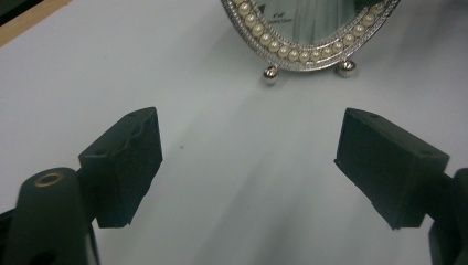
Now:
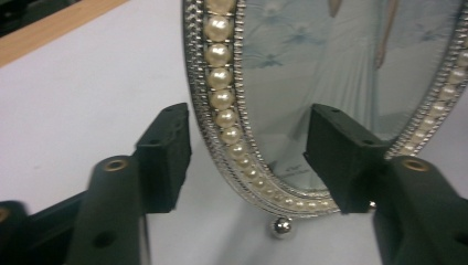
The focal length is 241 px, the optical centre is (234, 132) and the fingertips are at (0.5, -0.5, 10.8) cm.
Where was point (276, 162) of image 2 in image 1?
[265, 6]
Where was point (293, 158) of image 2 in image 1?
[278, 4]
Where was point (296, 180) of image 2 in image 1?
[281, 30]
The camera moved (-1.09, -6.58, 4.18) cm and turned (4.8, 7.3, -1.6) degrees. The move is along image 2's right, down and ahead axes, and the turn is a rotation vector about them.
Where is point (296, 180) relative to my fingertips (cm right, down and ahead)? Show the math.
Same point in image 1: (281, 30)
Lens distortion: small
Without the rotation = (281, 30) rotated by (-4.8, -7.3, 1.6) degrees = (251, 55)
Parallax in y = 55 − 180 = -125 px
Pixels from centre = 55 − 132 = -77 px
Depth = (focal length × move down − pixels from centre × move ahead) / parallax = (241 × (-6.58) − (-77) × 4.18) / (-125) = (-1585.78 − (-321.86)) / (-125) = -1263.92 / (-125) = 10.1 cm
Right of the camera = (x − centre x) × depth / focal length = (296 − 234) × 10.1 / 241 = 2.6 cm
Down from the camera = (y − centre y) × depth / focal length = (180 − 132) × 10.1 / 241 = 2.0 cm
From the fingertips = (right, down, depth) − fingertips = (2.6, 2.0, 10.1) − (0.5, -0.5, 10.8) = (2.1, 2.5, -0.7) cm
Between the fingers? no
